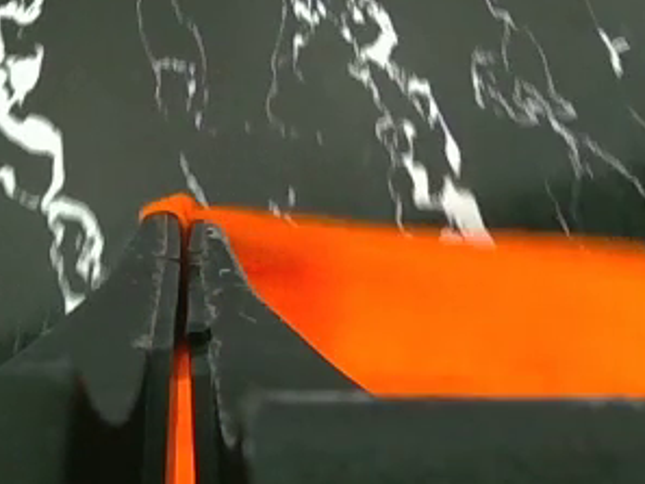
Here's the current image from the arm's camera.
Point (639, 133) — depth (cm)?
about 30.7cm
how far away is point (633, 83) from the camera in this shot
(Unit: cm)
about 31.1cm
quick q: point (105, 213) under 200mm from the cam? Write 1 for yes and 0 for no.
0
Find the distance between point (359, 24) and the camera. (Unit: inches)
about 12.6in
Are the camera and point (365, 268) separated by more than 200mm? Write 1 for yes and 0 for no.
1
